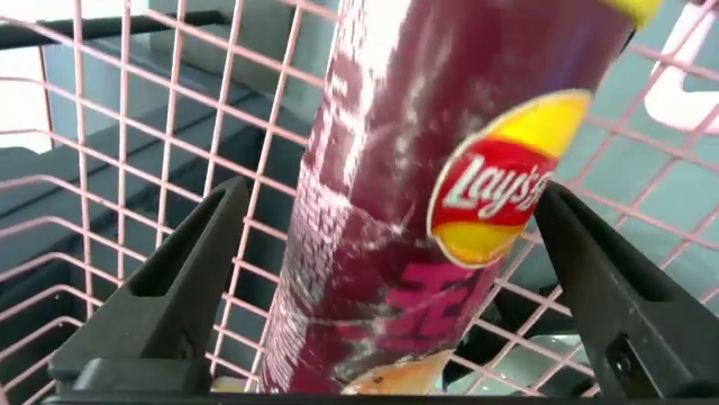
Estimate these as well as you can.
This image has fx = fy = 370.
Input: Distance of the spot at pixel <298, 120> from the lens in inches? No need to be exact.
Output: The distance between the camera and the spot at pixel <298, 120> comes out to 30 in.
Input: Distance of the spot at pixel <610, 236> from the lens in inches? No need to be exact.
Output: Seen from the camera, the spot at pixel <610, 236> lies at a depth of 4 in.
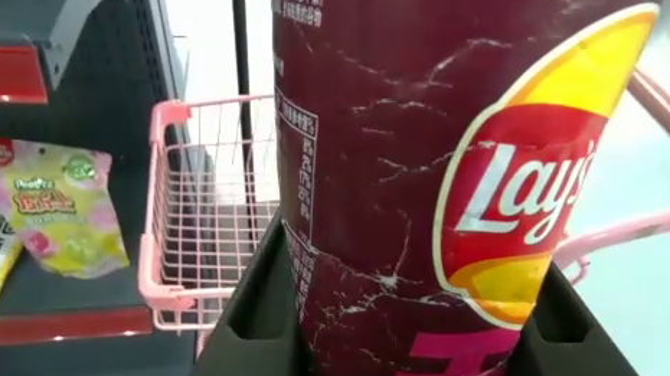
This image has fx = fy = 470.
Input: Distance of the spot at pixel <153, 39> from the lens in inches? No need to be exact.
Output: The distance between the camera and the spot at pixel <153, 39> comes out to 28 in.
Input: Distance of the spot at pixel <353, 81> from the lens in inches? No need to be exact.
Output: Seen from the camera, the spot at pixel <353, 81> lies at a depth of 2 in.
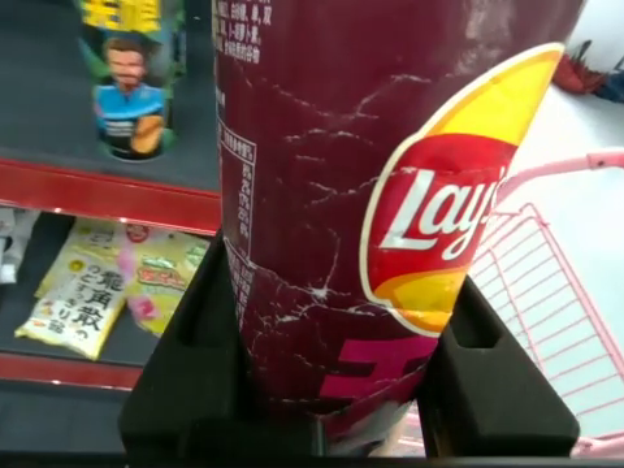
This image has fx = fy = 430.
Input: Distance of the spot at pixel <377, 382> from the lens in inches? No need to be exact.
Output: The distance between the camera and the spot at pixel <377, 382> comes out to 3 in.
Input: Distance of the spot at pixel <482, 364> from the lens in inches? No need to be exact.
Output: Seen from the camera, the spot at pixel <482, 364> lies at a depth of 3 in.
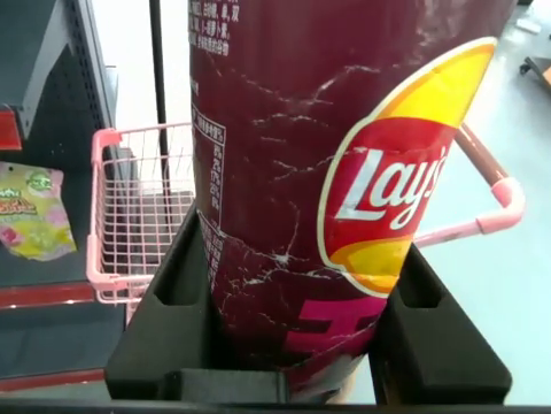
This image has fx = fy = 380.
Input: Distance of the spot at pixel <71, 332> from the lens in inches? No need to be exact.
Output: The distance between the camera and the spot at pixel <71, 332> comes out to 39 in.
Input: Distance of the spot at pixel <534, 276> from the lens in inches? No need to be exact.
Output: Seen from the camera, the spot at pixel <534, 276> lies at a depth of 68 in.
